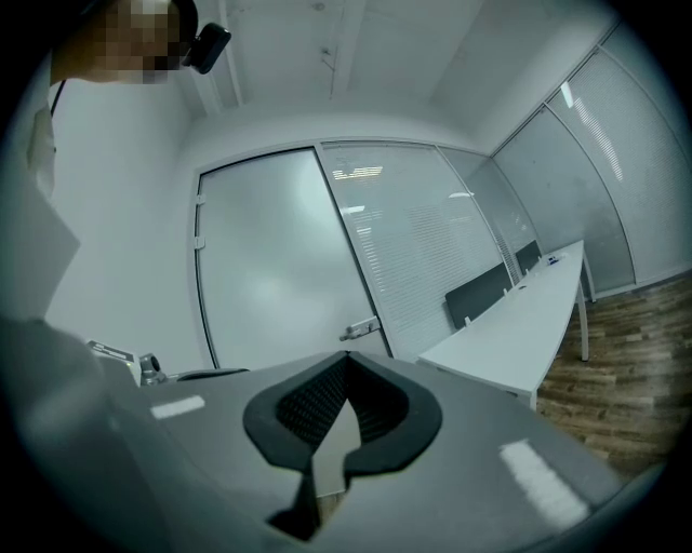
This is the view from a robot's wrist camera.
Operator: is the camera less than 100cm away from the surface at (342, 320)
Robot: yep
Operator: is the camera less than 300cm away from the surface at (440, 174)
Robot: yep
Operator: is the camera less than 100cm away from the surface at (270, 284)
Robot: yep
